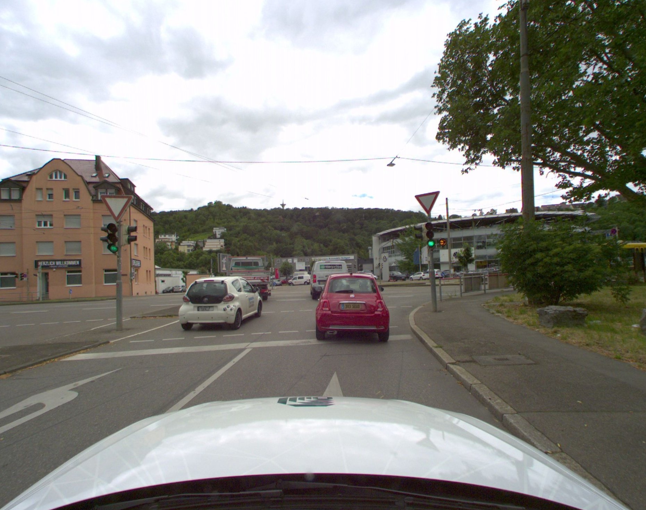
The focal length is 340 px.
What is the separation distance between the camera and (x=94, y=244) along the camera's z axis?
3911 cm

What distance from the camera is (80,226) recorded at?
127ft

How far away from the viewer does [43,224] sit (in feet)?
134

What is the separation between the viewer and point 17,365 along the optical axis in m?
5.26

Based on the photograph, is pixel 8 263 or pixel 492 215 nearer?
pixel 8 263

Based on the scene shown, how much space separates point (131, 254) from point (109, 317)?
34141 mm

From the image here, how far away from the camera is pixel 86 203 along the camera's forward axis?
39.0 metres

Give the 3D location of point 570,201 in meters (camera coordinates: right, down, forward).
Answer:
(10.73, -2.27, 15.60)

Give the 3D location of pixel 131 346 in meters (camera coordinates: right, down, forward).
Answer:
(-4.21, 1.97, 7.01)

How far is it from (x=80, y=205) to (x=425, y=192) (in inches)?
1677

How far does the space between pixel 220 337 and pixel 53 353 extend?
10.9ft

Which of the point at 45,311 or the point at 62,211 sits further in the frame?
the point at 62,211

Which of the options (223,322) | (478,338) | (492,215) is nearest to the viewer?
(478,338)

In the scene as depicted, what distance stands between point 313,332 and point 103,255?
40.8 meters

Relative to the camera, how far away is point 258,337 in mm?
7796

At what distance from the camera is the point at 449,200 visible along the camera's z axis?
56.0 m

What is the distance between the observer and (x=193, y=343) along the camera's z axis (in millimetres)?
7218

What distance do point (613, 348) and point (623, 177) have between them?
494 inches

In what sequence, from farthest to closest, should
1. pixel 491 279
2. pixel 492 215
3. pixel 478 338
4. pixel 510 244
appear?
pixel 492 215 → pixel 491 279 → pixel 510 244 → pixel 478 338

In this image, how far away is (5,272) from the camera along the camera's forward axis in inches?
1436

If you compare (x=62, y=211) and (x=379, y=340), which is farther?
(x=62, y=211)

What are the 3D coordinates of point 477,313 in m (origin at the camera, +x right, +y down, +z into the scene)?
(4.41, 1.69, 10.01)

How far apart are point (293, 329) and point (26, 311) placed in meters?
15.0
